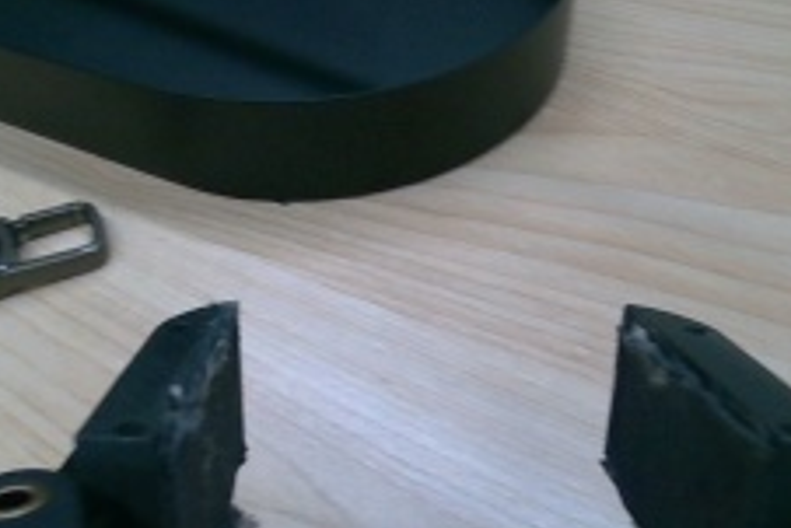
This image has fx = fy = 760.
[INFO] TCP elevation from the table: 38 mm
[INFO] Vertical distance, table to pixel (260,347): 0 mm
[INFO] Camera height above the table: 130 mm
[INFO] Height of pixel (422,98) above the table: 26 mm
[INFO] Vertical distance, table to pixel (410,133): 17 mm
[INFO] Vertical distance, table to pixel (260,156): 15 mm
